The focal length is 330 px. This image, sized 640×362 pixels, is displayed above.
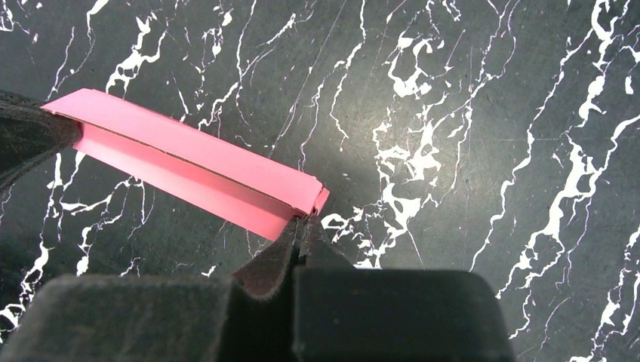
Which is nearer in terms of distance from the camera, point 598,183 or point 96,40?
point 598,183

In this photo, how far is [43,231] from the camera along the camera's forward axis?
25.1cm

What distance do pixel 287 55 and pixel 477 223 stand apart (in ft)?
0.573

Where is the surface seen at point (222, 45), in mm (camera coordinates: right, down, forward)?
(-70, -98, 230)

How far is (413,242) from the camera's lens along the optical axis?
0.747ft

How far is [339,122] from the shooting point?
227mm

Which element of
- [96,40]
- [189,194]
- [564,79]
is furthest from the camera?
[96,40]

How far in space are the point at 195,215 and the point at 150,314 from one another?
0.730ft

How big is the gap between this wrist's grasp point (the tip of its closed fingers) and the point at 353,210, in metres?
0.086

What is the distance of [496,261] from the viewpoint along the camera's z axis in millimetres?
224

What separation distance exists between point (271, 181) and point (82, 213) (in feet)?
0.626

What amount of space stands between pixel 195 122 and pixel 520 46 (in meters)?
0.228

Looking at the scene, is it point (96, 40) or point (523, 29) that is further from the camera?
point (96, 40)

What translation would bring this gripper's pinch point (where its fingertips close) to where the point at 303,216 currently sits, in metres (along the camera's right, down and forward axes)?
(0.001, -0.004, -0.009)

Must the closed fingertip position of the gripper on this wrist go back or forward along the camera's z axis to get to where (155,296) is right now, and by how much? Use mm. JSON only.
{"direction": "back", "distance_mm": 117}

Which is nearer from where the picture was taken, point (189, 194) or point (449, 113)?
point (189, 194)

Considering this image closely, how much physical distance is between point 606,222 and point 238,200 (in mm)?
239

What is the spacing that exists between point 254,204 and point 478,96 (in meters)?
0.165

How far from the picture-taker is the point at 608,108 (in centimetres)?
21.2

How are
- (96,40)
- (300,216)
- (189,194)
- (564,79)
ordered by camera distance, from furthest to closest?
1. (96,40)
2. (564,79)
3. (189,194)
4. (300,216)

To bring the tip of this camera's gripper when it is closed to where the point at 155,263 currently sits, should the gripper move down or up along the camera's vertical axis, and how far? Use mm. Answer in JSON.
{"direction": "down", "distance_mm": 42}

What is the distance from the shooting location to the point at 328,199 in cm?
23.1

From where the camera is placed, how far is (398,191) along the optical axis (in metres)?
0.226

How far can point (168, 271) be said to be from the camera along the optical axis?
24.4 cm

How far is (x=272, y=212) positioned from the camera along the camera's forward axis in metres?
0.159

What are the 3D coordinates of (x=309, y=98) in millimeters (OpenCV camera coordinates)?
(-8, -60, 227)

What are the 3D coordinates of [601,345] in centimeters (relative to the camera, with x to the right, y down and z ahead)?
(19.2, 11.0, 22.1)
